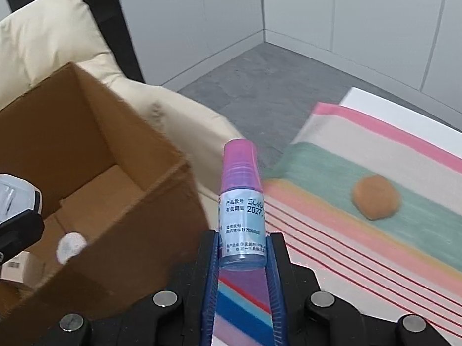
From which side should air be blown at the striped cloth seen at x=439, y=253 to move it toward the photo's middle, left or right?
Right.
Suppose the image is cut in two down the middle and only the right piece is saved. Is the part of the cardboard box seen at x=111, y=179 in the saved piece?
No.
